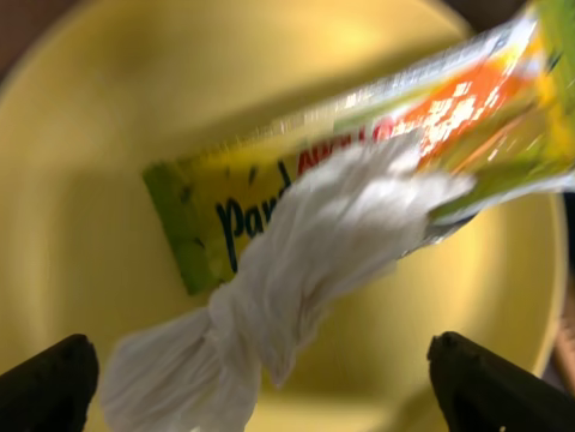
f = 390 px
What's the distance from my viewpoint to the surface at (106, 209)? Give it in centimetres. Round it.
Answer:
It's roughly 14 centimetres from the lens.
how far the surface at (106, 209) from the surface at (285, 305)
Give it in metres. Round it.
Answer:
Estimated: 0.08 metres.
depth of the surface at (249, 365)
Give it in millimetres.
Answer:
Approximately 110 millimetres.
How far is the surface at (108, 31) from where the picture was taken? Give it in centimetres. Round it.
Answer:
I'd estimate 13 centimetres.
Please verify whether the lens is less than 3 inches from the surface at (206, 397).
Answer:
no
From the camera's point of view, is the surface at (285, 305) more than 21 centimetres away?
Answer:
no
